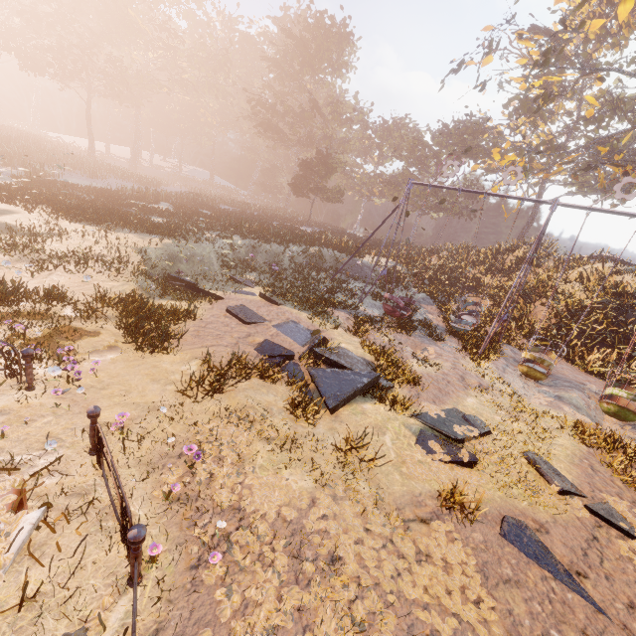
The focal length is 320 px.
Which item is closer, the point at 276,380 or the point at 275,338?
the point at 276,380

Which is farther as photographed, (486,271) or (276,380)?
(486,271)

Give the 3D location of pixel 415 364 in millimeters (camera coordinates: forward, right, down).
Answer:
(10797, 3323, 1569)

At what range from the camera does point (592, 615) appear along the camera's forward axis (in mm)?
4246

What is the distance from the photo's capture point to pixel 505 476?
6371 millimetres

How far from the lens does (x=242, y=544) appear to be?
376 centimetres

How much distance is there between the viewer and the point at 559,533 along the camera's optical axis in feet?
17.7

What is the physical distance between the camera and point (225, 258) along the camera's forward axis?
56.9ft

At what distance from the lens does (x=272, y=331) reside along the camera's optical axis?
1054cm

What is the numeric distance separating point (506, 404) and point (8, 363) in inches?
467

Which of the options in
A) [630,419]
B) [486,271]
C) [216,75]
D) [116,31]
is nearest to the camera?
[630,419]

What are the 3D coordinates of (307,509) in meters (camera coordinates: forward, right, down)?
(4.39, -0.14, 2.64)

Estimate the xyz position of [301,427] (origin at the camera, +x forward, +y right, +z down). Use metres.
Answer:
(6.36, -0.33, 2.19)

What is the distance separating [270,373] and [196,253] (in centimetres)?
925

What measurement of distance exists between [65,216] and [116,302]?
978cm

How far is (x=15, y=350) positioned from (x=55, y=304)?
3.76 m

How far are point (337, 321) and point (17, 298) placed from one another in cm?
920

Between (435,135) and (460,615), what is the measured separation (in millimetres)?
51353

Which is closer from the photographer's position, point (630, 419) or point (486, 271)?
point (630, 419)

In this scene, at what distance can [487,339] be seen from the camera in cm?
1230

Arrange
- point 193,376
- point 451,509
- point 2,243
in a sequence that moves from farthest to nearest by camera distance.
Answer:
point 2,243, point 193,376, point 451,509

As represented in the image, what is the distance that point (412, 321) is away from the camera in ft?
48.9

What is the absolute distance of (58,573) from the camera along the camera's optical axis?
10.3 ft
